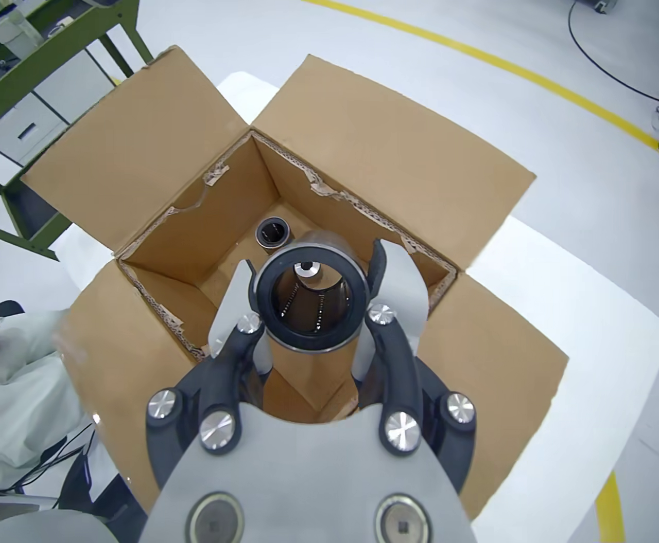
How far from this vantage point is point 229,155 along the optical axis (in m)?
0.306

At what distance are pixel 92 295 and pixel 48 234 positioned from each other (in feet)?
1.964

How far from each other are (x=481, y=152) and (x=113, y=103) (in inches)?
15.37

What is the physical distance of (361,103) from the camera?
0.274 metres

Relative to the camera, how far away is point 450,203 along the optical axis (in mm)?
236

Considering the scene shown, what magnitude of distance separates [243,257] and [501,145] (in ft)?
4.593

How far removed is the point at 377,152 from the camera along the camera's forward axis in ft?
0.855

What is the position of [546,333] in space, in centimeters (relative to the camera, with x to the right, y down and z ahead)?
(33.9, 11.0, 34.0)

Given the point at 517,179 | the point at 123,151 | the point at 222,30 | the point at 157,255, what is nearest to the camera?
the point at 517,179

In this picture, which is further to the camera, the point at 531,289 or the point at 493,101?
the point at 493,101

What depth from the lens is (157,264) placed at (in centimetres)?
32.5

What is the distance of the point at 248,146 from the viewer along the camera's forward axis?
1.043 ft

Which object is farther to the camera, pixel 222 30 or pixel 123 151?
pixel 222 30

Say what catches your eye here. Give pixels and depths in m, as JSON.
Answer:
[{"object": "metal cylinder", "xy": [311, 302], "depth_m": 0.133}]

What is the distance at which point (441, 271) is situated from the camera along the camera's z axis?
0.794ft

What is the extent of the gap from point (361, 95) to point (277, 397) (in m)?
0.374

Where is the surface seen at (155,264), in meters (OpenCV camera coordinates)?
(-0.218, 0.006, 0.322)

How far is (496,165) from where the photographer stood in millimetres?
232
